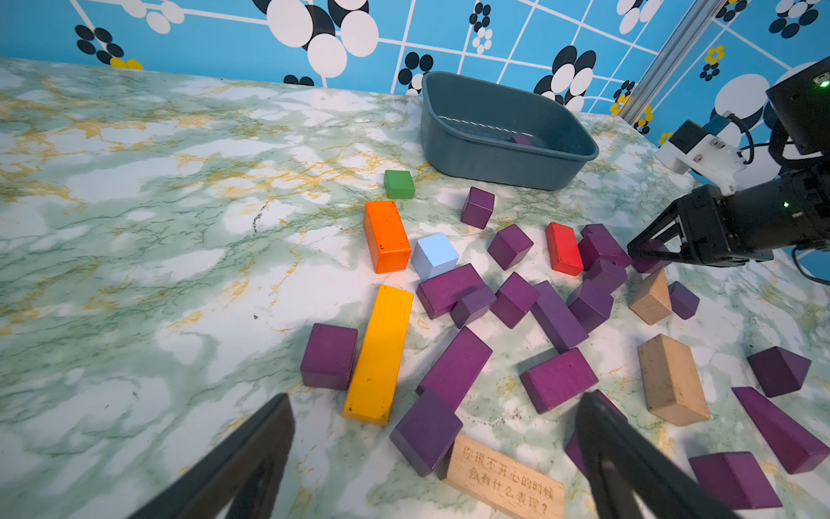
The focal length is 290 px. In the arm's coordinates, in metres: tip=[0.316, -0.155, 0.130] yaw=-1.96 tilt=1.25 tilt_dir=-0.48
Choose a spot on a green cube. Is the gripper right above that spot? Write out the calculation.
Green cube: pixel (399, 182)
Spot straight below the gripper: (381, 470)
Gap right in the picture ≈ -0.009 m (as if seen from straight overhead; perspective puts the point's pixel right of the landing spot)
Gap up in the picture ≈ 0.247 m
Picture right, in the arm's axes = (cos(yaw), sin(yaw)) = (cos(-1.96), sin(-1.96)) = (-0.379, -0.925)
Picture up, in the arm's axes = (-sin(yaw), cos(yaw)) = (0.925, -0.379)
Move = gap right × picture right + gap up × picture up = -0.009 × (-0.379, -0.925) + 0.247 × (0.925, -0.379) = (0.232, -0.085) m
Target = tip + move = (0.316, -0.155) + (0.232, -0.085) = (0.548, -0.240) m
Length of the move = √(0.232² + (-0.085)²) = 0.247 m
Lined up (within 0.02 m)? 0.247 ≥ 0.02, so no
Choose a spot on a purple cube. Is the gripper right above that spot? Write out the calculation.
Purple cube: pixel (327, 363)
Spot straight below the gripper: (381, 470)
Gap right in the picture ≈ -0.043 m
Gap up in the picture ≈ 0.046 m
Picture right, in the arm's axes = (cos(yaw), sin(yaw)) = (cos(-1.96), sin(-1.96)) = (-0.379, -0.925)
Picture up, in the arm's axes = (-sin(yaw), cos(yaw)) = (0.925, -0.379)
Move = gap right × picture right + gap up × picture up = -0.043 × (-0.379, -0.925) + 0.046 × (0.925, -0.379) = (0.059, 0.022) m
Target = tip + move = (0.316, -0.155) + (0.059, 0.022) = (0.375, -0.133) m
Length of the move = √(0.059² + 0.022²) = 0.063 m
Lined up (within 0.02 m)? 0.063 ≥ 0.02, so no
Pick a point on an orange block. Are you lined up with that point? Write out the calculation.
Orange block: pixel (390, 249)
Spot straight below the gripper: (381, 470)
Gap right in the picture ≈ -0.012 m (as if seen from straight overhead; perspective puts the point's pixel right of the landing spot)
Gap up in the picture ≈ 0.140 m
Picture right, in the arm's axes = (cos(yaw), sin(yaw)) = (cos(-1.96), sin(-1.96)) = (-0.379, -0.925)
Picture up, in the arm's axes = (-sin(yaw), cos(yaw)) = (0.925, -0.379)
Move = gap right × picture right + gap up × picture up = -0.012 × (-0.379, -0.925) + 0.140 × (0.925, -0.379) = (0.134, -0.042) m
Target = tip + move = (0.316, -0.155) + (0.134, -0.042) = (0.450, -0.197) m
Length of the move = √(0.134² + (-0.042)²) = 0.140 m
Lined up (within 0.02 m)? 0.140 ≥ 0.02, so no
